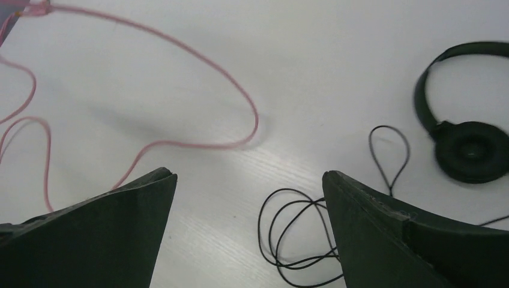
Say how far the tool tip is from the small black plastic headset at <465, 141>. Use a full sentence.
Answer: The small black plastic headset at <465, 141> is located 10.9 inches from the end effector's fingertips.
